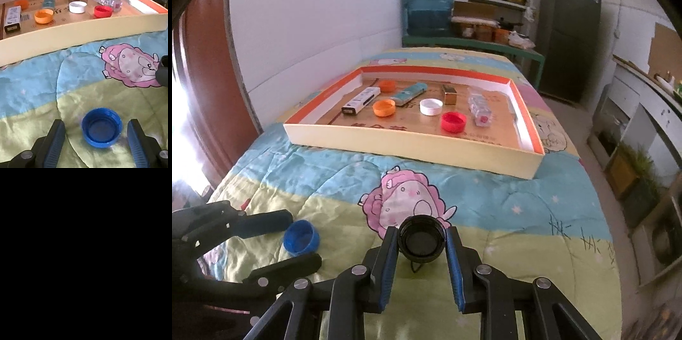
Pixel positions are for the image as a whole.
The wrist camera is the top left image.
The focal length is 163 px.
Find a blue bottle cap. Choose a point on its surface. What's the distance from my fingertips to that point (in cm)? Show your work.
Where the fingertips would meet: pixel (96, 123), depth ≈ 13.1 cm
Blue bottle cap: pixel (102, 131), depth ≈ 12.2 cm
Forward = object depth − fingertip depth = 12.2 − 13.1 = -0.9 cm
Right of the fingertips ≈ 0.4 cm
Down from the fingertips ≈ 0.4 cm
Distance = √(forward² + right² + down²) = √((-0.9)² + 0.4² + 0.4²) = 1.1 cm
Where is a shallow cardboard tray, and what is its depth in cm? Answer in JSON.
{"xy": [73, 30], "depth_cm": 17.6}
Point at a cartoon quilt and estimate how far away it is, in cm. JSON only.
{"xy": [20, 97], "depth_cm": 13.9}
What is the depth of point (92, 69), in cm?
17.0
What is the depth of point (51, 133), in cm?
9.8
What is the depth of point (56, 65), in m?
0.17
